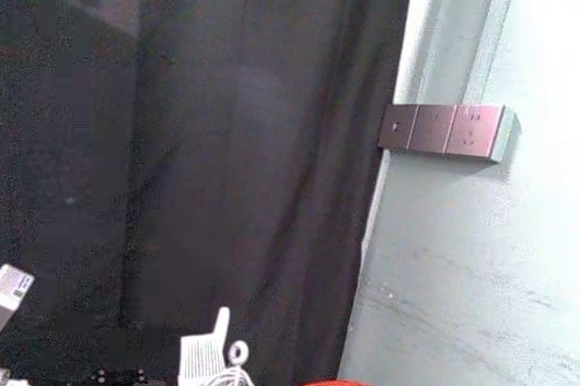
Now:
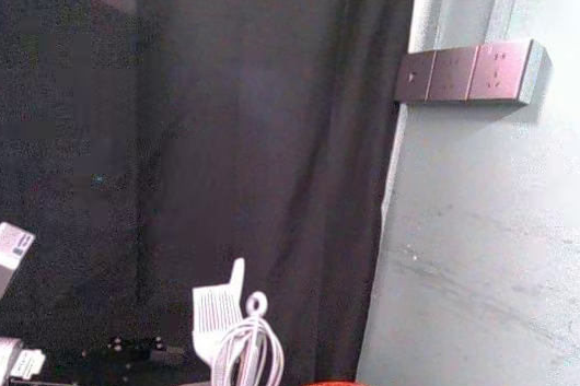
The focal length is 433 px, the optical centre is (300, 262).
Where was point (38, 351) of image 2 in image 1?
[24, 382]
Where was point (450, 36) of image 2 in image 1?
[431, 94]
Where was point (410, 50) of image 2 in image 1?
[395, 102]
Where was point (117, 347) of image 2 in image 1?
[101, 379]
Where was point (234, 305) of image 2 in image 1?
[218, 353]
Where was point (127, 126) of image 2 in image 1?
[122, 157]
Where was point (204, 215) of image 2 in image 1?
[190, 244]
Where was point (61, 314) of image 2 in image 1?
[42, 334]
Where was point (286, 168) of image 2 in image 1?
[272, 204]
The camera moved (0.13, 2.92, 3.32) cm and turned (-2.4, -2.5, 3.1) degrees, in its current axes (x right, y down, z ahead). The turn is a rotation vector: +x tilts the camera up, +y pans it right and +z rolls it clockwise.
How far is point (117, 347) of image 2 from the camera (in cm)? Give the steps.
Match in image 1: (101, 379)
Lens distortion: small
Corrected for the turn = (101, 379) rotated by (2.4, 2.5, -3.1) degrees = (131, 368)
Shift in y = 368 - 347 = 21 px
Pixels from centre = 368 - 262 = 106 px
Depth = (focal length * move down - pixels from centre * move ahead) / shift = (433 * 2.92 - 106 * 3.32) / 21 = (1264.36 - 351.92) / 21 = 912.44 / 21 = 43.4 cm
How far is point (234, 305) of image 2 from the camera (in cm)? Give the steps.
Match in image 1: (218, 353)
Lens distortion: small
Corrected for the turn = (218, 353) rotated by (2.4, 2.5, -3.1) degrees = (242, 337)
Shift in y = 337 - 305 = 32 px
Pixels from centre = 337 - 262 = 75 px
Depth = (focal length * move down - pixels from centre * move ahead) / shift = (433 * 2.92 - 75 * 3.32) / 32 = (1264.36 - 249) / 32 = 1015.36 / 32 = 31.7 cm
